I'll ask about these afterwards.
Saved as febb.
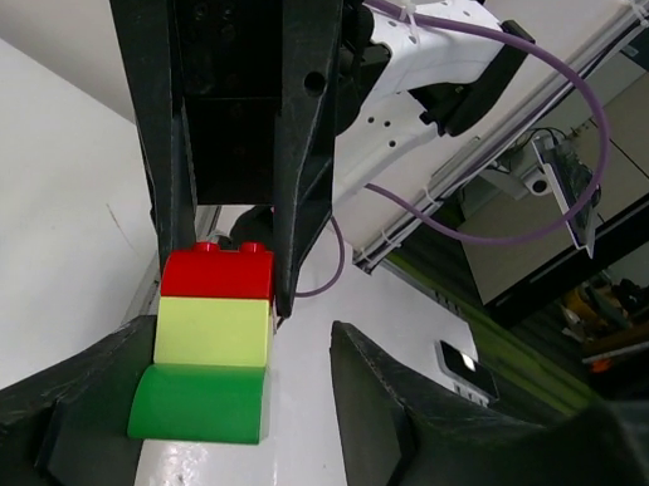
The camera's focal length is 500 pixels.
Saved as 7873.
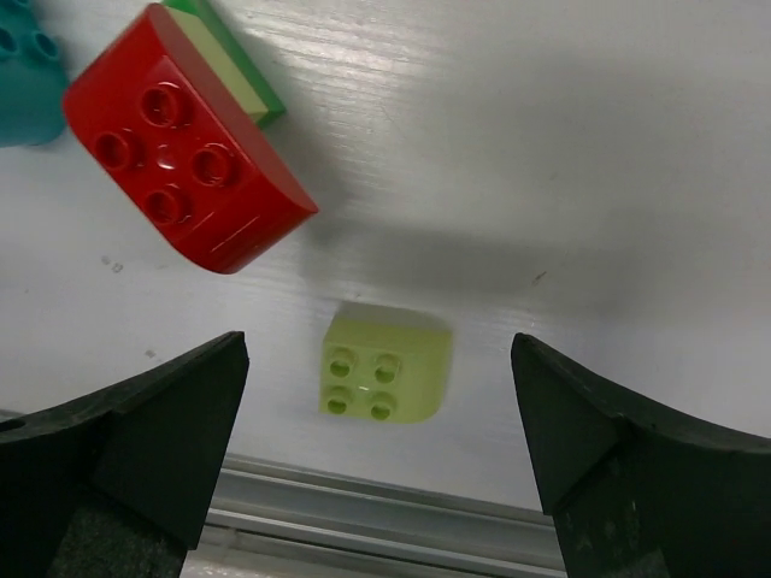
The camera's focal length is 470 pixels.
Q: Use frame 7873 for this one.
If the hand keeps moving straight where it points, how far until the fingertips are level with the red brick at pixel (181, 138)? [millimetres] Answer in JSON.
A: {"answer_mm": 13}
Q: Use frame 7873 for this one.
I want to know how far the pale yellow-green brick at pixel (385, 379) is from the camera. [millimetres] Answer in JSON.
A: {"answer_mm": 169}
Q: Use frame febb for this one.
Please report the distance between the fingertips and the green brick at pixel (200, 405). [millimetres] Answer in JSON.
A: {"answer_mm": 35}
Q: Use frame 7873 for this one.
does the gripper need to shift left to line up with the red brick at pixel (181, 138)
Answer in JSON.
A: {"answer": true}
